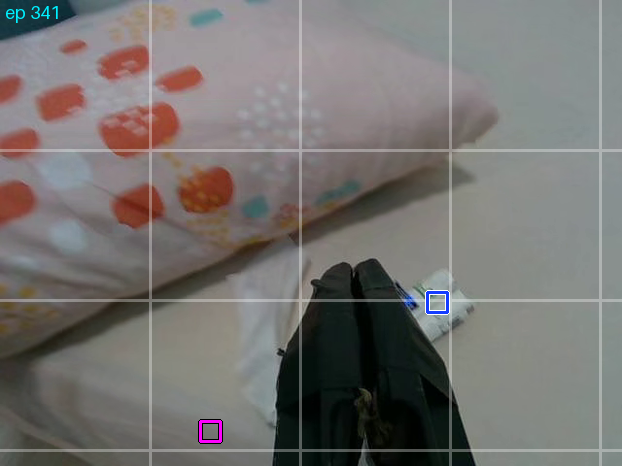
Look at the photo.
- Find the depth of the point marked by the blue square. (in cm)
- About 26.9 centimetres.
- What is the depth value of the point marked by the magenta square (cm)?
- About 25.0 centimetres.
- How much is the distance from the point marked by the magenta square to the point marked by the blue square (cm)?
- About 17.0 centimetres.
